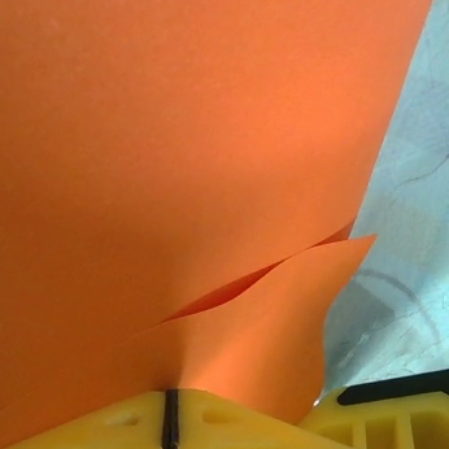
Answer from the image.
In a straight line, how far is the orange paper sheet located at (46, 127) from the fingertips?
6.2 cm

